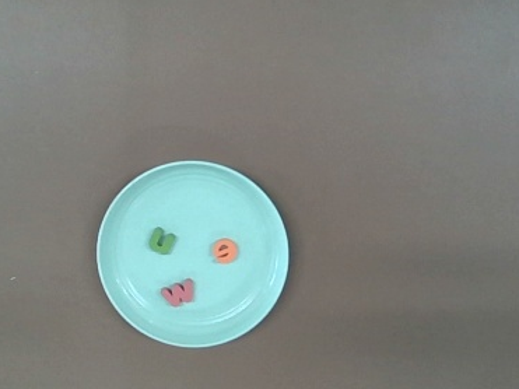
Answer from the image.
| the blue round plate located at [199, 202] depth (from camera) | 56.6 cm |
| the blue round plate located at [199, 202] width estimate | 19.8 cm |
